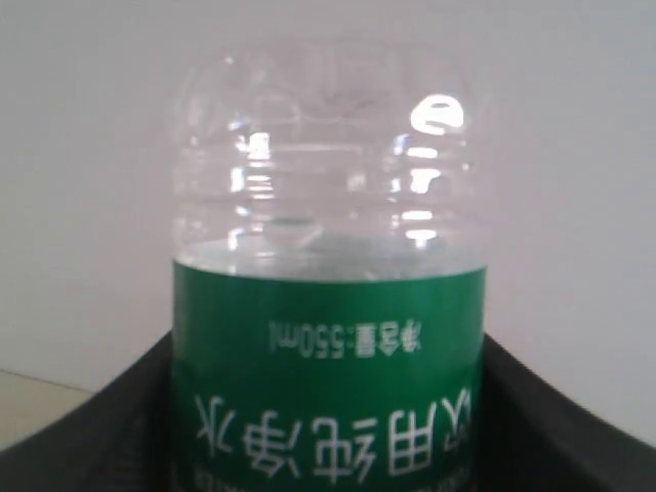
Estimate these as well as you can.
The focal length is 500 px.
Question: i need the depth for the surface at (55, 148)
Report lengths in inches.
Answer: Around 20.0 in.

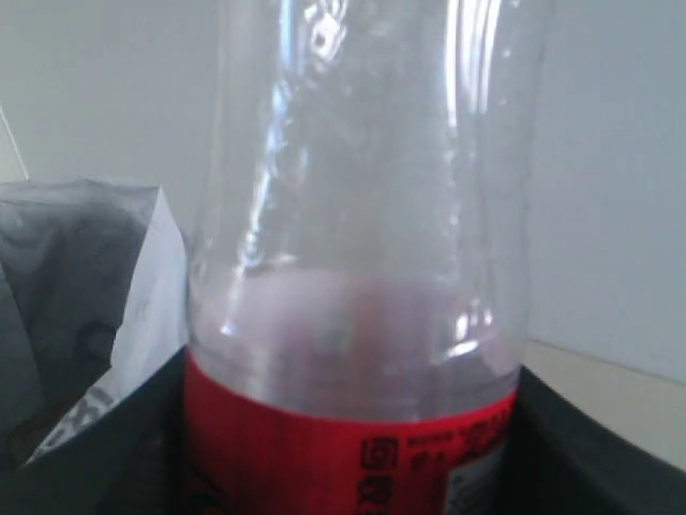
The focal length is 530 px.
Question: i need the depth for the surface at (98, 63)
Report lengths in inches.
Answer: Around 25.7 in.

